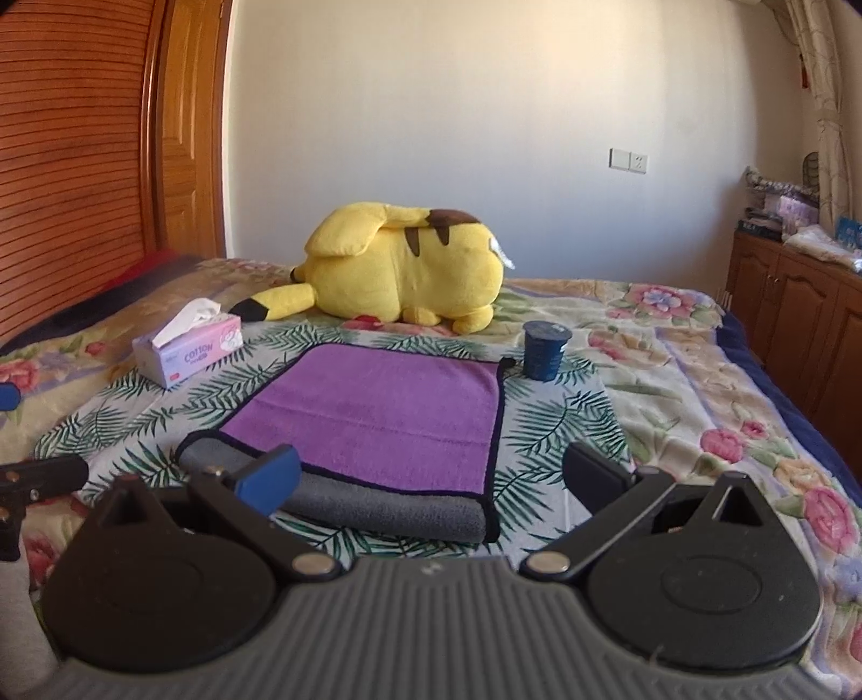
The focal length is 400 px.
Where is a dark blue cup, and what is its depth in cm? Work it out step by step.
Position in the image: (546, 338)
Opposite edges: (547, 321), (547, 381)
Size in the image = 381 - 321 = 60 px
Physical size ≈ 8.0 cm
Distance from the camera = focal length × physical size / size in the image = 400 × 8.0 / 60 = 53.3 cm
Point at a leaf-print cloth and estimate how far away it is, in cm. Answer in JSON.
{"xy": [133, 426], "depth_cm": 36.0}
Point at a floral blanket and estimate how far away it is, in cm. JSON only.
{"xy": [693, 414], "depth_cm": 47.7}
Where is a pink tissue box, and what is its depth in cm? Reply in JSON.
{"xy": [202, 346], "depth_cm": 48.4}
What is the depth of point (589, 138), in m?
1.38
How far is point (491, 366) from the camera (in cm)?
53.9
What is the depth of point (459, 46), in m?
1.30
